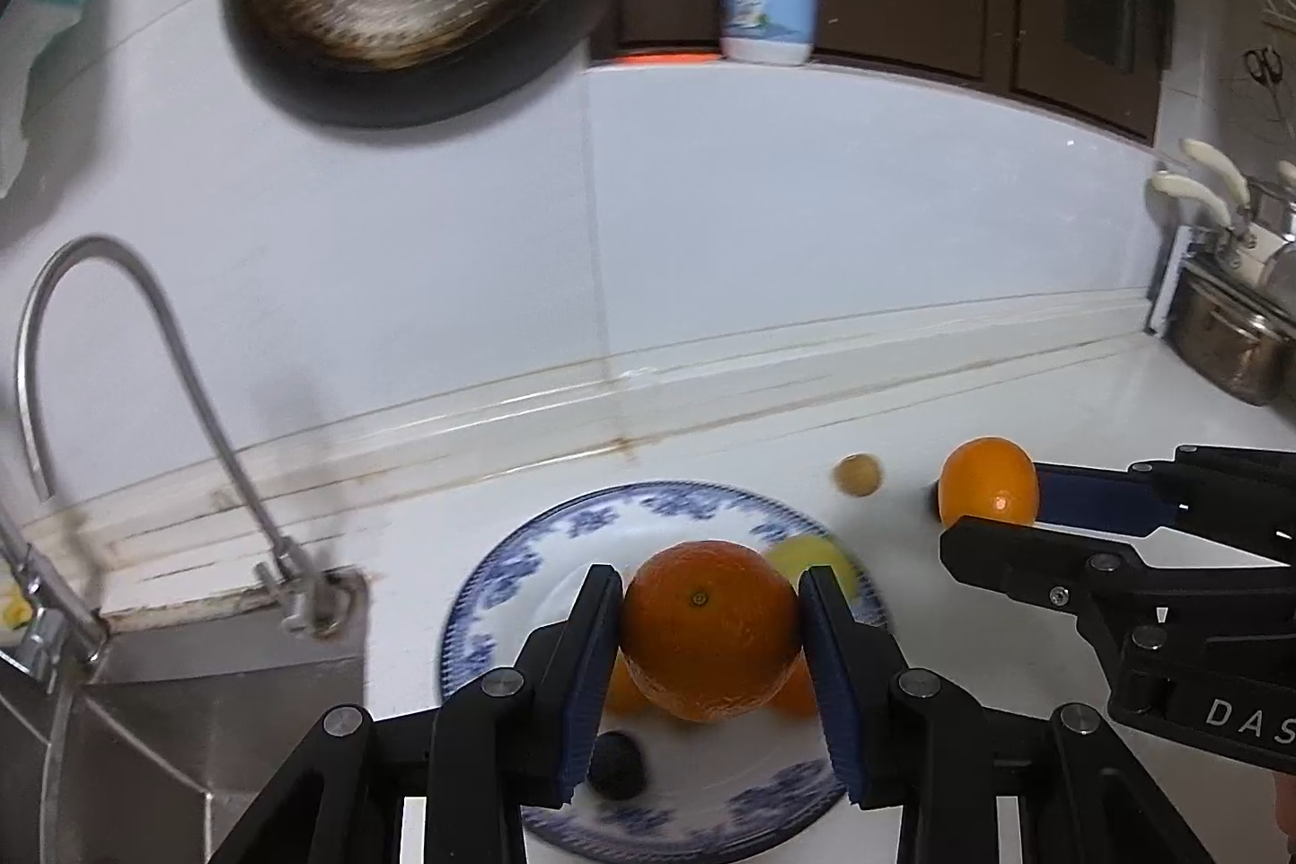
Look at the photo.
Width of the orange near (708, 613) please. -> 0.037 m
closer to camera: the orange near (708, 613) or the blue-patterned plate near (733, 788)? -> the orange
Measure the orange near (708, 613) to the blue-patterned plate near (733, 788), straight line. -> 0.141 m
